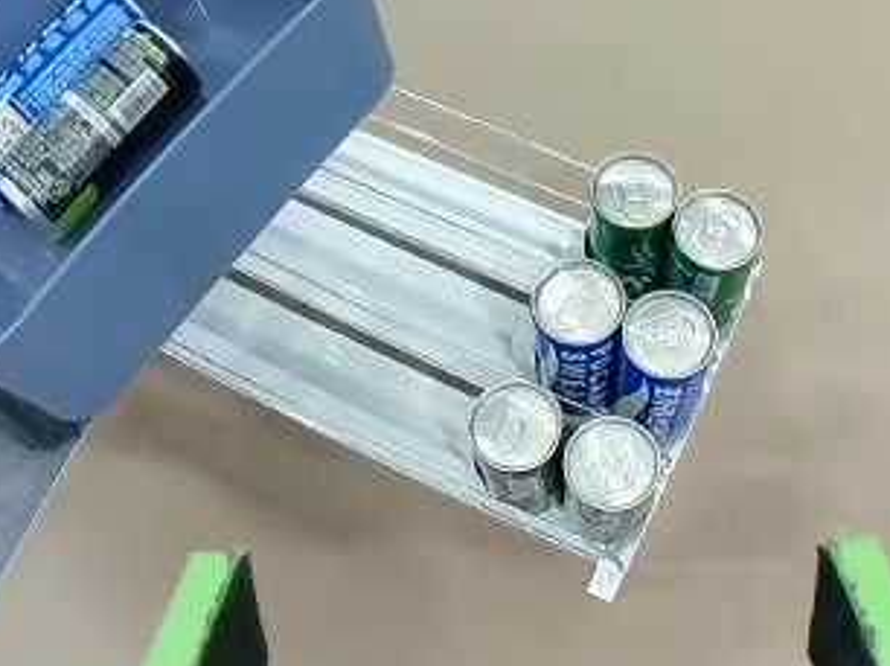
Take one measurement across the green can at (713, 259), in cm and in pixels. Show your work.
Actual size ≈ 4.9 cm
Opposite edges: (670, 255), (757, 263)
Size in pixels = √((757 − 670)² + (263 − 255)²) = 87 px
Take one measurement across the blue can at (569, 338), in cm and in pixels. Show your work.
Actual size ≈ 4.4 cm
Opposite edges: (536, 338), (618, 338)
Size in pixels = 618 − 536 = 82 px
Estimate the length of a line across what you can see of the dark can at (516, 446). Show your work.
Actual size ≈ 4.5 cm
Opposite edges: (472, 446), (556, 446)
Size in pixels = 556 − 472 = 84 px
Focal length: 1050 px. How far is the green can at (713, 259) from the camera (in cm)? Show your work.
Distance = focal length × actual size / size in pixels = 1050 × 4.9 / 87 = 59.1 cm
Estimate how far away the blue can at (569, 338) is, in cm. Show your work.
Distance = focal length × actual size / size in pixels = 1050 × 4.4 / 82 = 56.3 cm
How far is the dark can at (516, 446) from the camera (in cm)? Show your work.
Distance = focal length × actual size / size in pixels = 1050 × 4.5 / 84 = 56.2 cm
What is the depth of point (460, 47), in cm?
82.8
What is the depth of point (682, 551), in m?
0.645
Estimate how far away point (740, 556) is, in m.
0.641
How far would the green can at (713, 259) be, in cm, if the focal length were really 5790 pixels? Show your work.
Distance = focal length × actual size / size in pixels = 5790 × 4.9 / 87 = 326.1 cm
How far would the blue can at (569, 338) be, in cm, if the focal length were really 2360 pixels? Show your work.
Distance = focal length × actual size / size in pixels = 2360 × 4.4 / 82 = 126.6 cm
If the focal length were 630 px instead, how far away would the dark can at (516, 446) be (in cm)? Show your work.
Distance = focal length × actual size / size in pixels = 630 × 4.5 / 84 = 33.8 cm
